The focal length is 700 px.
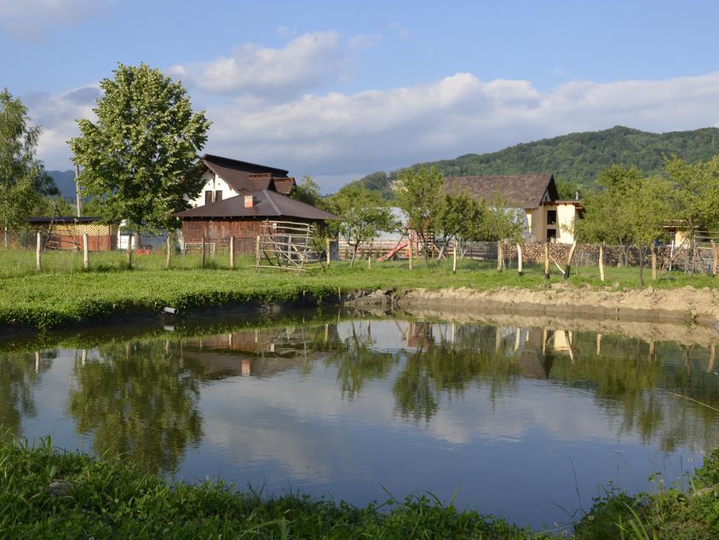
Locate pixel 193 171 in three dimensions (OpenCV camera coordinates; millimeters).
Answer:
(-10300, -6089, 43441)

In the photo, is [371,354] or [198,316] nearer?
[371,354]

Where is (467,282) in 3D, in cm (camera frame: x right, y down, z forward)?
(425, 50, 2805)

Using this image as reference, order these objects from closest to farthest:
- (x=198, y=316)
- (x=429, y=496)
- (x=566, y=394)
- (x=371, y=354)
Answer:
(x=429, y=496) < (x=566, y=394) < (x=371, y=354) < (x=198, y=316)

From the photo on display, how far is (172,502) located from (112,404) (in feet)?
16.9

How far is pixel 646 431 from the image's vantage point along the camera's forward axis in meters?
9.91

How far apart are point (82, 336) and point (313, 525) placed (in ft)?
40.8

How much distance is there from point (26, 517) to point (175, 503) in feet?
3.68

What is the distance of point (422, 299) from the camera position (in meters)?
26.8

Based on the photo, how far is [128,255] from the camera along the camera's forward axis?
26.7 meters

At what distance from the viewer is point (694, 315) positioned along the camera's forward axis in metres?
23.1

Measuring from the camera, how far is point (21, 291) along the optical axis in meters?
18.0

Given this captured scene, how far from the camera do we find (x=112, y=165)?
3995cm

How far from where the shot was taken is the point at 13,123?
4870cm

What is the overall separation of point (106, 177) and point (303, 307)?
68.9 ft

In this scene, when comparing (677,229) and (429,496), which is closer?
(429,496)

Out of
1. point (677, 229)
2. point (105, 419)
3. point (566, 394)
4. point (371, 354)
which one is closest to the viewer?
point (105, 419)

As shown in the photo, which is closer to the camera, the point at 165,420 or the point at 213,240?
the point at 165,420

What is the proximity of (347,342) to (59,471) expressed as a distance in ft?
38.6

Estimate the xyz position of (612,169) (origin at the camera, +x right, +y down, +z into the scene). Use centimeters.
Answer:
(2223, -883, 6272)

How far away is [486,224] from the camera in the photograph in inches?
1561

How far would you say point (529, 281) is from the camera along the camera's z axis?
27.9 metres

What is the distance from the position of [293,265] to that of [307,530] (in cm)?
2605
